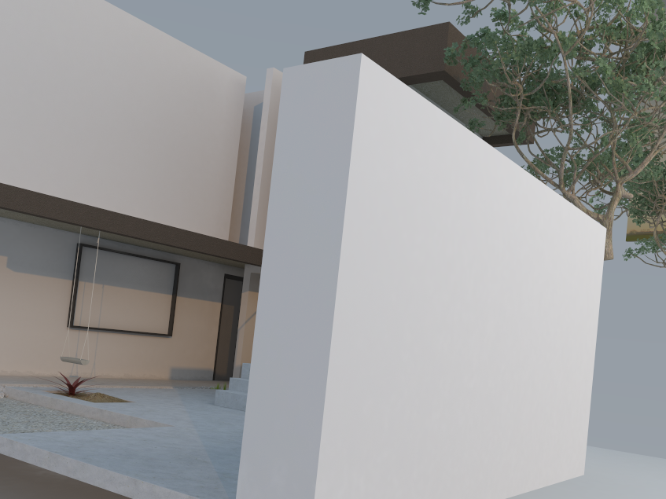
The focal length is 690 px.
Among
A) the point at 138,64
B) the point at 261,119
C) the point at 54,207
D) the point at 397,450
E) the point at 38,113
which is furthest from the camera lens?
the point at 261,119

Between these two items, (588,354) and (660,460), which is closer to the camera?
(588,354)

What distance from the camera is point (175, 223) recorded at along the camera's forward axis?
1220 cm

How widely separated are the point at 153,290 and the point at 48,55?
3889 millimetres

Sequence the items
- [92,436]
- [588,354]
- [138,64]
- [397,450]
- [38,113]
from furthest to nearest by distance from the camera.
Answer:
[138,64]
[38,113]
[588,354]
[92,436]
[397,450]

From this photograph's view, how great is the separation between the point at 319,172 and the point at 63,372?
8393mm

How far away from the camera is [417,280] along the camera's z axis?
12.5 feet

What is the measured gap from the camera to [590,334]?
6366mm

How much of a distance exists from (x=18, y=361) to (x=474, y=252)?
785 centimetres

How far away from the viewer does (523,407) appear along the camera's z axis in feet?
16.7

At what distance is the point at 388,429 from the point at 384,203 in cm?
118

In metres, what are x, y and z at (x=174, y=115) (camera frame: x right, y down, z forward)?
(-2.71, -2.28, 12.20)

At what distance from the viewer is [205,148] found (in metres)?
12.8

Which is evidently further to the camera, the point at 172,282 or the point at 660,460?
the point at 660,460

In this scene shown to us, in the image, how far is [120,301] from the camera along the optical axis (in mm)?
11247

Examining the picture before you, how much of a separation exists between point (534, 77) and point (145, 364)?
7.51 metres

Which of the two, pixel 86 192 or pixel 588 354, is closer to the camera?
pixel 588 354

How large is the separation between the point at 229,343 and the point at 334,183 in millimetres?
10368

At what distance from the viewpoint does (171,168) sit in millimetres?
12135

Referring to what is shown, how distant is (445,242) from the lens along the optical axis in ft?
13.3

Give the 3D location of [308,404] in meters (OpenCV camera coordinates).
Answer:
(-0.11, 0.72, 3.19)

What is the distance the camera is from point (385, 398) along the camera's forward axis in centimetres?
356

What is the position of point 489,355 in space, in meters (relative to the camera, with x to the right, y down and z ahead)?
(1.05, 0.71, 4.58)
